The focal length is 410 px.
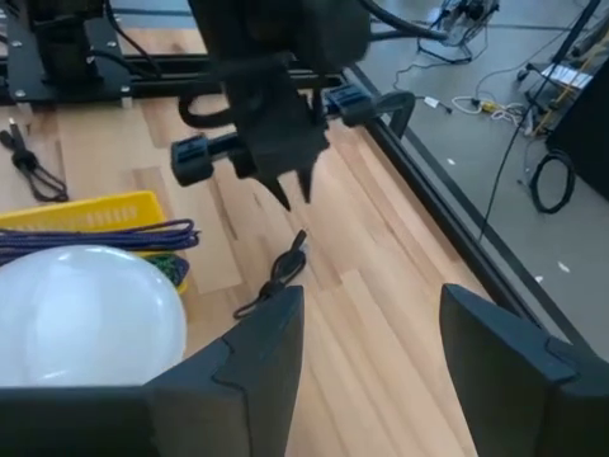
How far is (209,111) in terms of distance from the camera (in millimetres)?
567

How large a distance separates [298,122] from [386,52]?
2801mm

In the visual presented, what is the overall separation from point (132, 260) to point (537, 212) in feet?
7.08

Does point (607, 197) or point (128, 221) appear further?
point (607, 197)

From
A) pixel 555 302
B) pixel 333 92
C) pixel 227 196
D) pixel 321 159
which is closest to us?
pixel 333 92

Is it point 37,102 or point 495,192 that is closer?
point 37,102

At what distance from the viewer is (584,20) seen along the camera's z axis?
257.0 cm

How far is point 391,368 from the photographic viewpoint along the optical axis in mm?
371

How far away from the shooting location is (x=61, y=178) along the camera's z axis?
1.467 ft

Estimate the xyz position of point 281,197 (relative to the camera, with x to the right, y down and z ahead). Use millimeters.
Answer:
(-22, -31, 411)

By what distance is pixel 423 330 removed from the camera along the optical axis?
0.40 meters

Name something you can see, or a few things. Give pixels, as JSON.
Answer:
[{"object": "cable", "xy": [283, 265]}]

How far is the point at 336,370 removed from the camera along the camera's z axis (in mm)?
362

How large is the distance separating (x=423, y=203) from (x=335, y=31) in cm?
31.8

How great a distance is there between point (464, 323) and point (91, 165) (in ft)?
1.55

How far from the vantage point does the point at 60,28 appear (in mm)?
470

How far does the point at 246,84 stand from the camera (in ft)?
1.01

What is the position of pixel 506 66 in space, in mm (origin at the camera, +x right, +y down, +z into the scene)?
(1551, -1241, 3032)
